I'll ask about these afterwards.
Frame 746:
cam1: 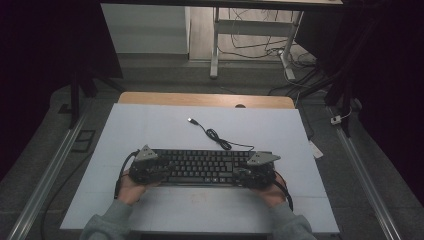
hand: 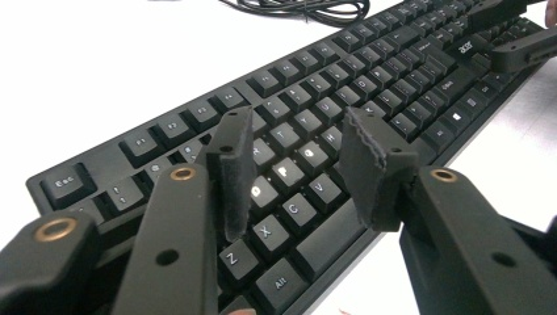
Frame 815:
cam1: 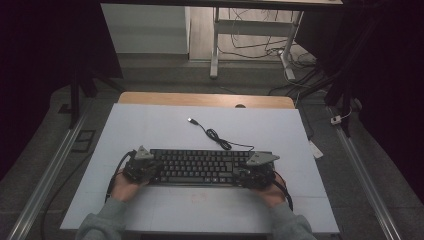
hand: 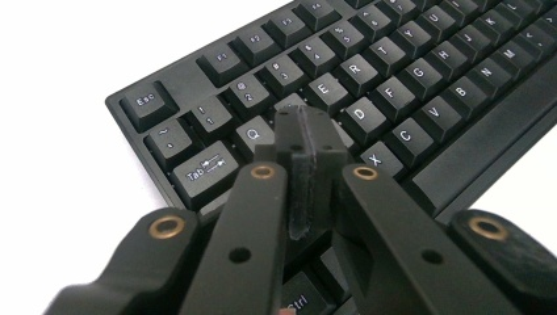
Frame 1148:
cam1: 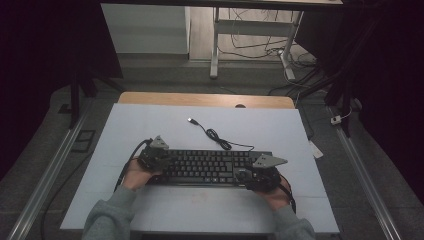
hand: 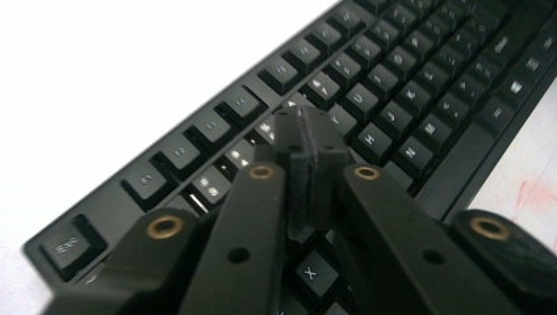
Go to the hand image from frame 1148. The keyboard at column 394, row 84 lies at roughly 0.152 metres from the camera.
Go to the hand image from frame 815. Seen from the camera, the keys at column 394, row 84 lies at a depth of 0.127 metres.
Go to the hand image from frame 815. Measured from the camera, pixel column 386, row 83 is 0.126 metres away.
